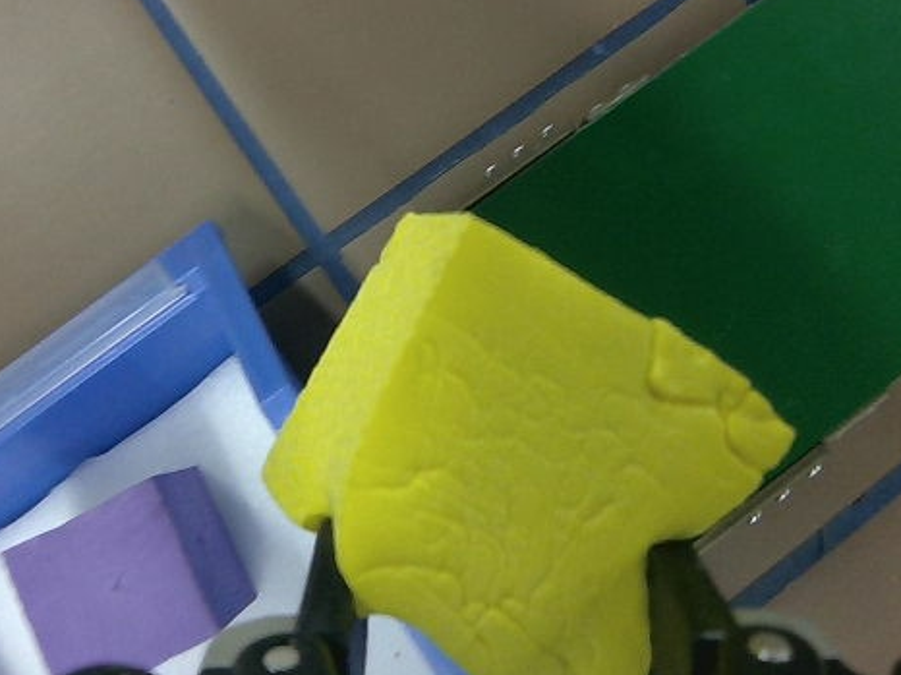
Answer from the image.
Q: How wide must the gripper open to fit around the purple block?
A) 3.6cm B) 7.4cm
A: B
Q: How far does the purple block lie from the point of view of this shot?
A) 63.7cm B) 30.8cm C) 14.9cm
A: B
